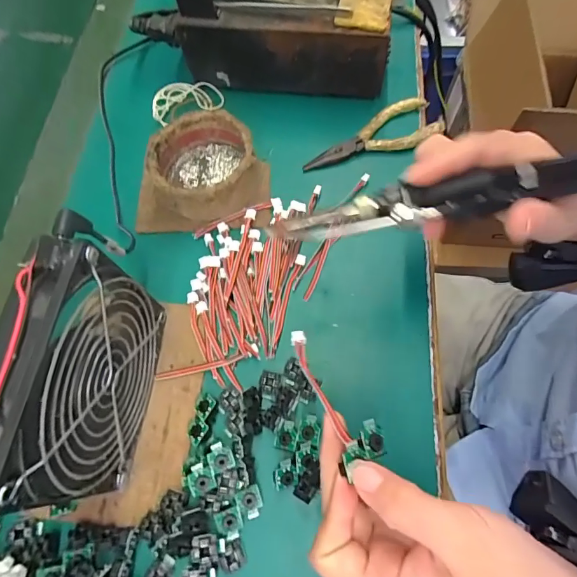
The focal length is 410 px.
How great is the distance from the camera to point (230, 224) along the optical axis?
0.342 metres

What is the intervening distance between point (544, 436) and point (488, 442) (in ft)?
0.339

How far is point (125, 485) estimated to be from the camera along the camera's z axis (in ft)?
0.919

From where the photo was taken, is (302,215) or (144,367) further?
(302,215)

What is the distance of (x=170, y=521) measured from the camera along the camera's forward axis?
0.263m

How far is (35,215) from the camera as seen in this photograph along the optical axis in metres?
0.369

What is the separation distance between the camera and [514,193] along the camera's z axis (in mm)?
202

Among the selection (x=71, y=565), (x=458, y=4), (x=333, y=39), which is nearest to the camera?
(x=71, y=565)

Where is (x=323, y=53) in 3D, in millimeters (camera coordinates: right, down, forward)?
(30, -201, 341)

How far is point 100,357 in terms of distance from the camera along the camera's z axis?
0.234 m

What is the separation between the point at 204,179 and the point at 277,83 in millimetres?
116

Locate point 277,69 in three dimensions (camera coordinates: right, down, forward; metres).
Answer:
(-0.010, -0.197, 0.361)

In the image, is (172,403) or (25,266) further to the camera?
(172,403)

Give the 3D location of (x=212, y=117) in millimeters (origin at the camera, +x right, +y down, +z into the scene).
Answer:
(-62, -142, 340)

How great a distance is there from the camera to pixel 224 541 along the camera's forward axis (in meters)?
0.259

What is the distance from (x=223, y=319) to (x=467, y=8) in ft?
3.371

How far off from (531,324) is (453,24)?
2.788 feet

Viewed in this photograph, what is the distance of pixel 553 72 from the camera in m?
0.703

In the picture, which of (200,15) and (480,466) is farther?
(480,466)

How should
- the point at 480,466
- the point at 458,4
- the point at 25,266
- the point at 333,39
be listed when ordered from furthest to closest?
the point at 458,4, the point at 480,466, the point at 333,39, the point at 25,266

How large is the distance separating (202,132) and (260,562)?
320 mm

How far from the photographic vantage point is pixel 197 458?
0.282m

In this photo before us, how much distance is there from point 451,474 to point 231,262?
1.022 ft
